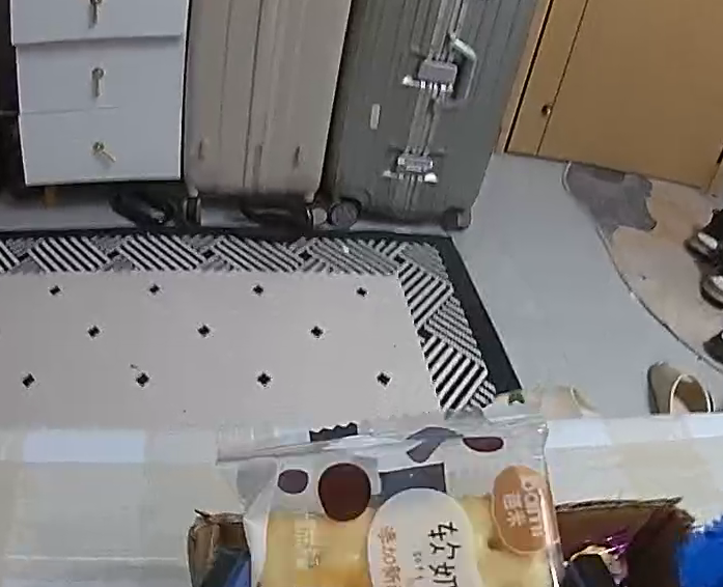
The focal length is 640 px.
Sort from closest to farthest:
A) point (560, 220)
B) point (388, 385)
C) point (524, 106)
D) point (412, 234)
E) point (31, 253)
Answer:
point (388, 385)
point (31, 253)
point (412, 234)
point (560, 220)
point (524, 106)

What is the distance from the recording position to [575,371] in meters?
1.356

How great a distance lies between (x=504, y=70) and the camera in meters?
1.399

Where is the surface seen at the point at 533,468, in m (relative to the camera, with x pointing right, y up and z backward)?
(0.039, -0.039, -0.137)

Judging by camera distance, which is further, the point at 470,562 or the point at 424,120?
the point at 424,120

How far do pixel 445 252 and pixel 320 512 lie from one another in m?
1.522

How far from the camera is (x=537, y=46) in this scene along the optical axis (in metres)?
2.200

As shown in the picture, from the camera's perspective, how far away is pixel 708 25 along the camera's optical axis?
2.209 metres

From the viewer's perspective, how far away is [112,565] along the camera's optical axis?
33.2cm

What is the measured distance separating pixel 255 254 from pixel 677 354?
109.3 centimetres

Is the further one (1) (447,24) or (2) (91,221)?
(2) (91,221)

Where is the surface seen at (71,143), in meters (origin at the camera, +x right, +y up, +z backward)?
(-0.706, 0.386, -1.420)

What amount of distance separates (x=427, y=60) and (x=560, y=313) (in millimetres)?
691

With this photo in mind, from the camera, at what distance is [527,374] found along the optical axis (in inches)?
51.65

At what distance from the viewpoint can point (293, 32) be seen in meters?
1.289

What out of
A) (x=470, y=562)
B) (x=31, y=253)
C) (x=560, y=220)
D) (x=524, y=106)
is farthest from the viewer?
(x=524, y=106)

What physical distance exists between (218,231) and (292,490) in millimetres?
1466

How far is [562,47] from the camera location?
2212 mm

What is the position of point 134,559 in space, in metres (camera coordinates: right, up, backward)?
(-0.138, -0.152, -0.338)

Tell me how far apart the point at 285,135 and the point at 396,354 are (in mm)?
581

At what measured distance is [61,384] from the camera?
108.4 centimetres

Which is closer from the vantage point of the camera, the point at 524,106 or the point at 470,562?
the point at 470,562

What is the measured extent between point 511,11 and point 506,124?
1.110 m
